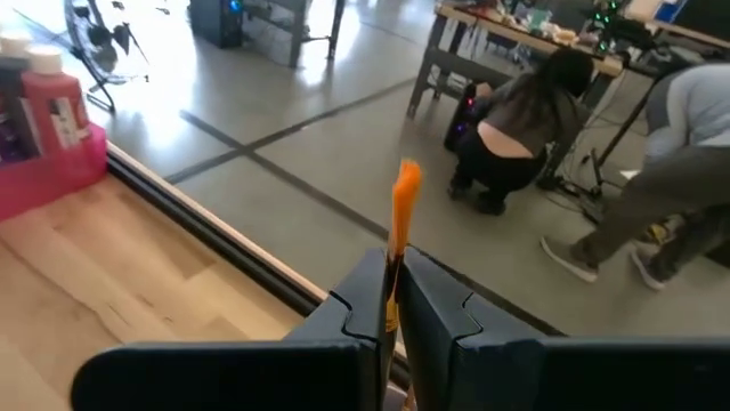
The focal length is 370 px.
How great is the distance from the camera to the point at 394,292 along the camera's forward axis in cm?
9.9

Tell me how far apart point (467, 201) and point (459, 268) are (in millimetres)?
581

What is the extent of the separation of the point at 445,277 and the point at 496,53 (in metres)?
3.036

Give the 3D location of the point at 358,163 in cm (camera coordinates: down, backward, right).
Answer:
(-22.8, -223.3, -2.5)

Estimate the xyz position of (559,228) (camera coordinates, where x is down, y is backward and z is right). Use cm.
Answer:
(16.0, -218.9, 116.7)

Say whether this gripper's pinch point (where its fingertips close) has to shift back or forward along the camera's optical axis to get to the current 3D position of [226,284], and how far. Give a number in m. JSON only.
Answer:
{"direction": "forward", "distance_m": 0.297}

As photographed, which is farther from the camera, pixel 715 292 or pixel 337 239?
pixel 715 292

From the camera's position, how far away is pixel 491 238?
6.466ft

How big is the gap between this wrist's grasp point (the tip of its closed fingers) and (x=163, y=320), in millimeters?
336

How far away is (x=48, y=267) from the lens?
372 mm

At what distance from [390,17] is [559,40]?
3.083 meters

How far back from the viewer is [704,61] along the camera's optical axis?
2102mm

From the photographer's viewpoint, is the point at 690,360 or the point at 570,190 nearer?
the point at 690,360

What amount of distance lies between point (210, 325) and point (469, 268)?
60.79 inches

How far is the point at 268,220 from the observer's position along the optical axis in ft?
5.550

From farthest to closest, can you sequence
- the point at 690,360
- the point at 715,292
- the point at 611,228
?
the point at 715,292 > the point at 611,228 > the point at 690,360

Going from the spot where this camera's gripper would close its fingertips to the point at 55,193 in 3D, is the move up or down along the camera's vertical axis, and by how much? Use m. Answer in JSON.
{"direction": "up", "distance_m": 0.028}

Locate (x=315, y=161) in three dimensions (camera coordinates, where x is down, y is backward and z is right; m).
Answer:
(-0.233, -2.153, -0.274)

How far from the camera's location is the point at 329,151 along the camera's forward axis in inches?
89.60

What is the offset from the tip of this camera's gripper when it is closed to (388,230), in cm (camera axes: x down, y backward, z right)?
(11.9, -171.9, 11.5)

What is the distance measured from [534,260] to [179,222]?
1851mm

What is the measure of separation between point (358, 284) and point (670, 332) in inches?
88.88

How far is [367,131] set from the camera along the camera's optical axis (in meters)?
2.577

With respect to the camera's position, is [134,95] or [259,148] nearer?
[259,148]

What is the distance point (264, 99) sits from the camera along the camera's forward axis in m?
2.619

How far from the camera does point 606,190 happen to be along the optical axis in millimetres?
2606

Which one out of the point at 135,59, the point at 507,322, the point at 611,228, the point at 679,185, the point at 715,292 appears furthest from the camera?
the point at 135,59
